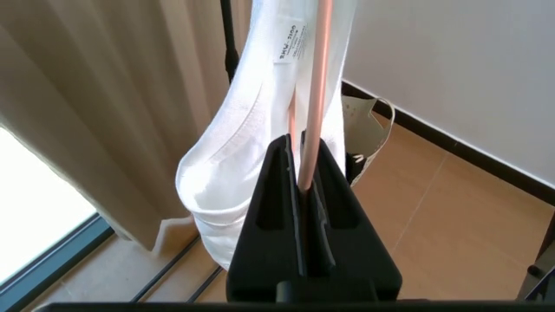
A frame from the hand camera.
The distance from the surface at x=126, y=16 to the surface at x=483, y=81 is 1248 mm.
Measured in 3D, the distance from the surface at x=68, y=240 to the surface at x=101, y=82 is 853 mm.
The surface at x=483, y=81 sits 1103 mm from the camera.
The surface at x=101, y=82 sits 628 mm from the camera.
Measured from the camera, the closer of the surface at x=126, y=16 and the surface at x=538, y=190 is the surface at x=126, y=16.
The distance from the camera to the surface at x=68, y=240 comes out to 1140 mm.
